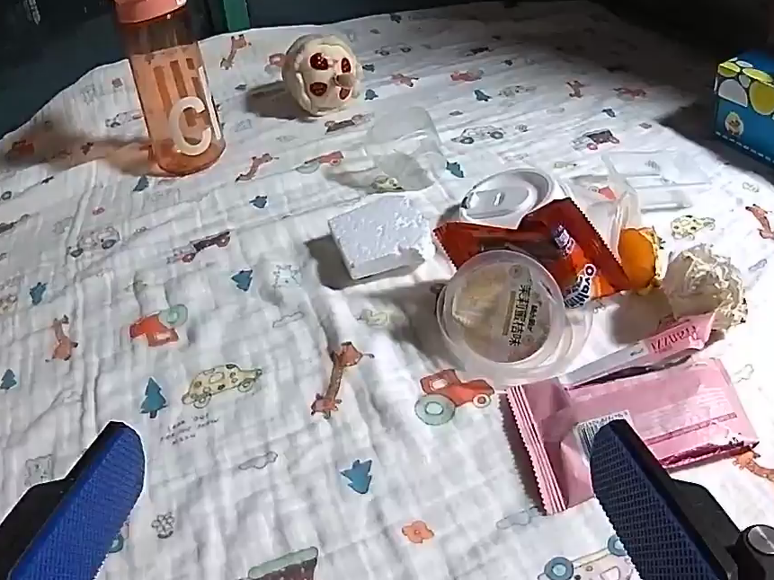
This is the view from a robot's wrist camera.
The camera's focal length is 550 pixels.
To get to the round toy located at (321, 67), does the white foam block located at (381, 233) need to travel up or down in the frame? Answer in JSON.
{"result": "up"}
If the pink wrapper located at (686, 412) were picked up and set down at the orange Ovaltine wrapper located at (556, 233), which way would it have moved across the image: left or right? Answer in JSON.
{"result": "left"}
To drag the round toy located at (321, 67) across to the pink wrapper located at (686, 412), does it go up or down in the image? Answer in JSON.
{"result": "down"}
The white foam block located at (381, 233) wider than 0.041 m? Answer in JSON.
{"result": true}
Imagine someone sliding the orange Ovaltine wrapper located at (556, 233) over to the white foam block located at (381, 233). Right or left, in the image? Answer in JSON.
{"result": "left"}
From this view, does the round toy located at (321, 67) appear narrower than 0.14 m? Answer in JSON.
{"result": true}
